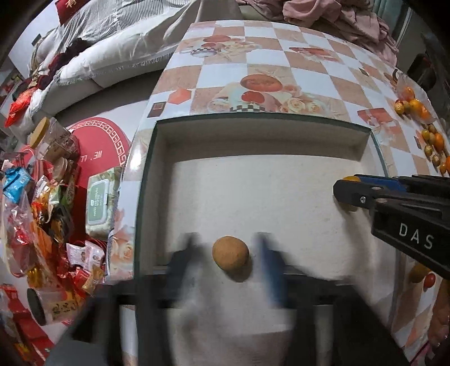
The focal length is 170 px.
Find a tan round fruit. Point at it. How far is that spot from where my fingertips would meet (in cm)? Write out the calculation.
Where the fingertips would meet: pixel (226, 237), depth ≈ 13.1 cm
Tan round fruit: pixel (230, 252), depth ≈ 10.7 cm
Ahead = object depth − fingertip depth = 10.7 − 13.1 = -2.4 cm
Right of the fingertips ≈ 0.3 cm
Down from the fingertips ≈ 0.4 cm
Straight-line distance = √(ahead² + right² + down²) = √((-2.4)² + 0.3² + 0.4²) = 2.5 cm
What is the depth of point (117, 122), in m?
0.911
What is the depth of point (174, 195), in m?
0.146
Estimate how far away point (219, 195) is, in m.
0.143
